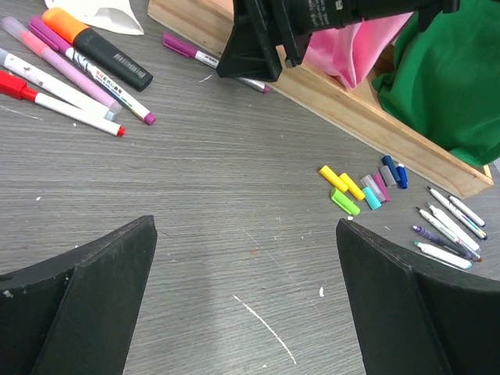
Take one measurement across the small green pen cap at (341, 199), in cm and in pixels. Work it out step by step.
Real size ≈ 4.2 cm
Opposite edges: (331, 191), (357, 213)
Size in the image = √((357 − 331)² + (213 − 191)²) = 34 px
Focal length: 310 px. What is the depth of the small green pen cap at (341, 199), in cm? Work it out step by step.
Depth = focal length × real size / size in the image = 310 × 4.2 / 34 = 38.3 cm
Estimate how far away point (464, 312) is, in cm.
6.1
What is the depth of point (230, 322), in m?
0.250
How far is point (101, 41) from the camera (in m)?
0.294
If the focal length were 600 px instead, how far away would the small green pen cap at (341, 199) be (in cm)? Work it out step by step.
Depth = focal length × real size / size in the image = 600 × 4.2 / 34 = 74.1 cm
